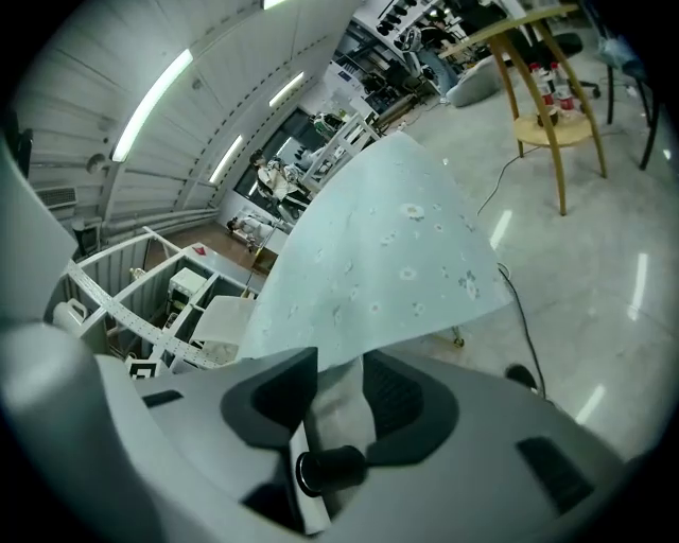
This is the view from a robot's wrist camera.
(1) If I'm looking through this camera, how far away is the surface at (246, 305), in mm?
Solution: approx. 1070 mm
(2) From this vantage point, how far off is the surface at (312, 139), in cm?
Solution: approx. 426.5 cm
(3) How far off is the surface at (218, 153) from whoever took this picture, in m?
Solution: approx. 2.549 m
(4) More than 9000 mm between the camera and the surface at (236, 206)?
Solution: no
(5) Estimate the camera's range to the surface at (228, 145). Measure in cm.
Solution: approx. 273.0 cm
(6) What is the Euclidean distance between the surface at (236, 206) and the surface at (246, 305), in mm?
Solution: approx. 4474 mm
